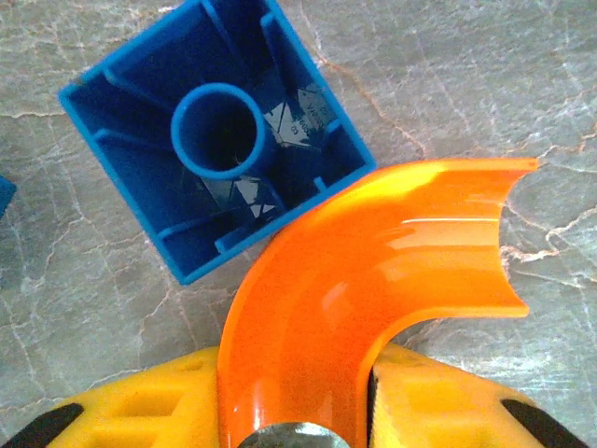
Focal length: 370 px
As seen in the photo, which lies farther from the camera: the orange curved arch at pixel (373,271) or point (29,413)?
point (29,413)
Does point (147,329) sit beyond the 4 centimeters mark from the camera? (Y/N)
Y
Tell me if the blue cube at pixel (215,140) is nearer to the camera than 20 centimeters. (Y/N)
Y
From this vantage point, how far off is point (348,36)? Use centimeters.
approximately 8.6 centimeters
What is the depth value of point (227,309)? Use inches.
approximately 3.8 inches
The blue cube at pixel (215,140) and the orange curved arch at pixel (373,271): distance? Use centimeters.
approximately 4.3 centimeters
